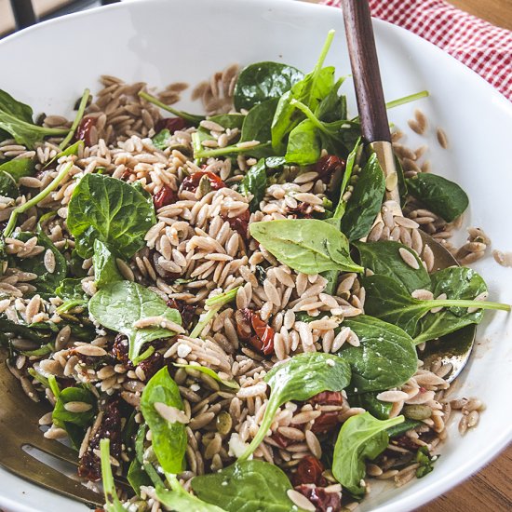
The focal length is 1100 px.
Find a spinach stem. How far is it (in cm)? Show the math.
Location: (401, 101)
Opposite edges: (350, 121), (428, 92)
Size in the image = sqrt((428 - 350)^2 + (121 - 92)^2) = 83 px
Physical size ≈ 4.1 cm
Distance = focal length * physical size / size in the image = 1100 * 4.1 / 83 = 54.3 cm
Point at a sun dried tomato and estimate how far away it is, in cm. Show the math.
Location: (101, 433)
Opposite edges: (87, 479), (118, 397)
Size in the image = sqrt((118 - 87)^2 + (479 - 397)^2) = 88 px
Physical size ≈ 3.6 cm
Distance = focal length * physical size / size in the image = 1100 * 3.6 / 88 = 45.0 cm
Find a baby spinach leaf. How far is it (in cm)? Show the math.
Location: (303, 95)
Opposite edges: (272, 146), (333, 31)
Size in the image = sqrt((333 - 272)^2 + (146 - 31)^2) = 130 px
Physical size ≈ 6.3 cm
Distance = focal length * physical size / size in the image = 1100 * 6.3 / 130 = 53.3 cm
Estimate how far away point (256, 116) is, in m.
0.54
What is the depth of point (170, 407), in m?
0.43
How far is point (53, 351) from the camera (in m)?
0.47
